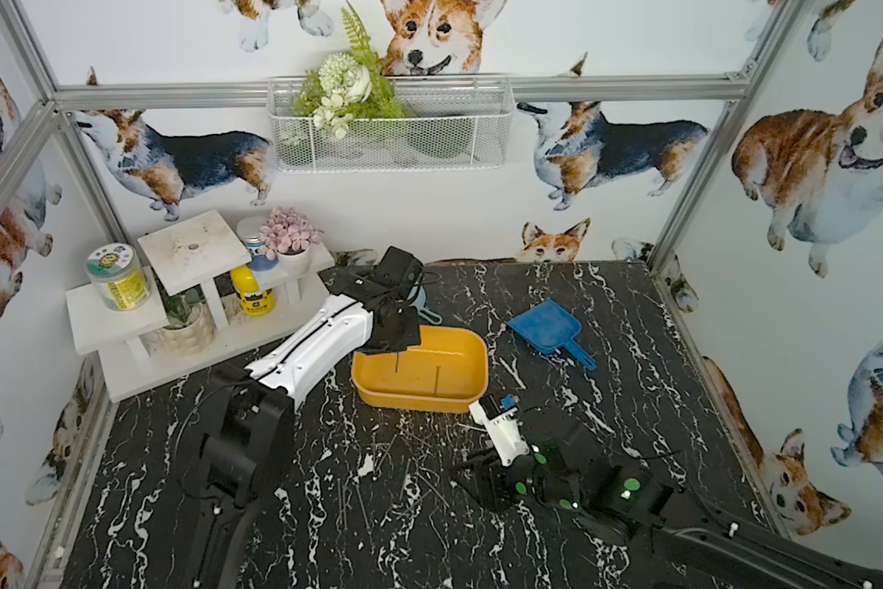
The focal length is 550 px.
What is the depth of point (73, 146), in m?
0.994
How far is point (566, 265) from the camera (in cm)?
125.1
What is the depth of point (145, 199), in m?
1.122
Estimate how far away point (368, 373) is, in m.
1.061
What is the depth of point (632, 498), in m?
0.578
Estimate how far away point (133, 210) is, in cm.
113.9
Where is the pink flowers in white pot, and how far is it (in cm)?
(286, 237), 92.9 cm
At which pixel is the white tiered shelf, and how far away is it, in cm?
(199, 305), 105.3 cm
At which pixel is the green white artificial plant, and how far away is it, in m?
(346, 86), 0.801 m
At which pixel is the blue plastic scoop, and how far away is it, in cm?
(547, 326), 113.4 cm
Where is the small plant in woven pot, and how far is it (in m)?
(188, 331), 1.023 m
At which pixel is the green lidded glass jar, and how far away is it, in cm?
(123, 286), 91.5 cm
